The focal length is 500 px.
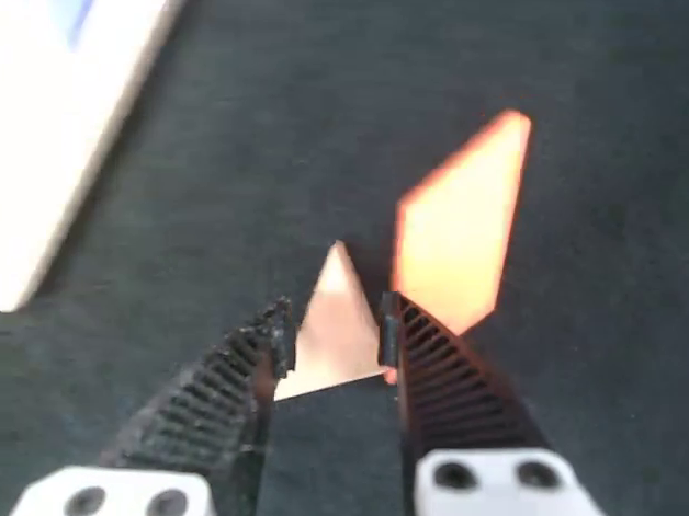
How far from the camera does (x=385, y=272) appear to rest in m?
0.137

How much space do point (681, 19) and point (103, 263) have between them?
15.7cm

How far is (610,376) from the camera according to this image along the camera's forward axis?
152 mm

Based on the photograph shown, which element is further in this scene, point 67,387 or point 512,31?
point 67,387

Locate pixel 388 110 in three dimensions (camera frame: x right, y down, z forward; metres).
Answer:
(0.011, -0.037, 0.123)

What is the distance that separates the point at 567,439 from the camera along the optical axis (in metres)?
0.159

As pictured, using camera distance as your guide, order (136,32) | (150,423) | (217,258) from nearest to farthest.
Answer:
(150,423) < (136,32) < (217,258)

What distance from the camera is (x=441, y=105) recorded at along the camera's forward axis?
0.123 metres

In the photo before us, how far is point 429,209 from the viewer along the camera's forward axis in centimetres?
12.8

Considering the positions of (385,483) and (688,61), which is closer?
(688,61)

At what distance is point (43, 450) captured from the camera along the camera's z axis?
0.150 m

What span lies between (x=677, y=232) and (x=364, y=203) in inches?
3.40

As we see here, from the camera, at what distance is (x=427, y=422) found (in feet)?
0.293

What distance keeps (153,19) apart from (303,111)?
0.039 meters

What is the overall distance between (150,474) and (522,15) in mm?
122

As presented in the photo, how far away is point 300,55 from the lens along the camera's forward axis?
117 millimetres

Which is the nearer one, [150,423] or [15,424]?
[150,423]

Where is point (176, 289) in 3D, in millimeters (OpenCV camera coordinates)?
(-46, 9, 135)

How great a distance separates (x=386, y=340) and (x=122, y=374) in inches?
3.10

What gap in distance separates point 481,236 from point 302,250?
0.048m

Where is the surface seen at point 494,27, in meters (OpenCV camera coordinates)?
(0.035, -0.055, 0.118)

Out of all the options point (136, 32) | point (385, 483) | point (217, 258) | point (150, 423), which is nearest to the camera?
point (150, 423)

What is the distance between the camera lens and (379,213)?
5.17 inches
